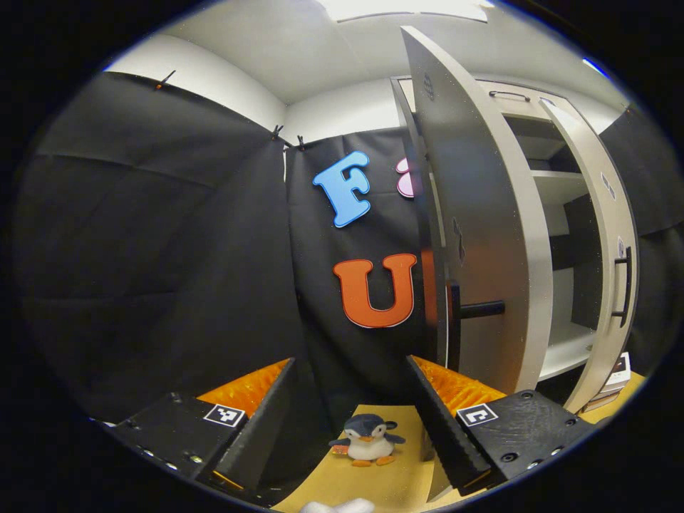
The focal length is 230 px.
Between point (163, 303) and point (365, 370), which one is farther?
point (365, 370)

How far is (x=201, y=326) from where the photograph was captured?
53.7 centimetres

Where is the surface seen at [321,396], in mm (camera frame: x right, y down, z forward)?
(-104, 741, 876)

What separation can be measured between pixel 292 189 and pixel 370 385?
1038 mm

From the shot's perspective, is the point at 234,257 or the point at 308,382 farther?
the point at 308,382

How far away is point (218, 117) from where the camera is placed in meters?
0.606

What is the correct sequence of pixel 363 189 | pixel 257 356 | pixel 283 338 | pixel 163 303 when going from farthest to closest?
1. pixel 363 189
2. pixel 283 338
3. pixel 257 356
4. pixel 163 303

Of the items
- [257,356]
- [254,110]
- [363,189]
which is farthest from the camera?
[254,110]

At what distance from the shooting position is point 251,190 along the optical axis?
0.773 meters

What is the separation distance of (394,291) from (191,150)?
924 mm

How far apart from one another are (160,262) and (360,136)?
99.4cm

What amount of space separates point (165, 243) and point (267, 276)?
395 millimetres

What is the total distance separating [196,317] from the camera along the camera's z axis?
529 millimetres

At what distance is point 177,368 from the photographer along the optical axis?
432mm

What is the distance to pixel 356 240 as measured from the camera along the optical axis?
0.910m

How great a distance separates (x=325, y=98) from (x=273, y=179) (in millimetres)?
1184

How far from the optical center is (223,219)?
2.151 ft

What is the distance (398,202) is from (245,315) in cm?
74.7

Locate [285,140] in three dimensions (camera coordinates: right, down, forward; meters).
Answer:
(-0.284, -0.643, 0.961)

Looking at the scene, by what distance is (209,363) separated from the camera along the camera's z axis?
20.53 inches

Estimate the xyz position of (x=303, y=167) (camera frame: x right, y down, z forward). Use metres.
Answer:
(-0.183, -0.473, 0.989)

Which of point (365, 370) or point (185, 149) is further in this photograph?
point (365, 370)

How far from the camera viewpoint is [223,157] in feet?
2.142
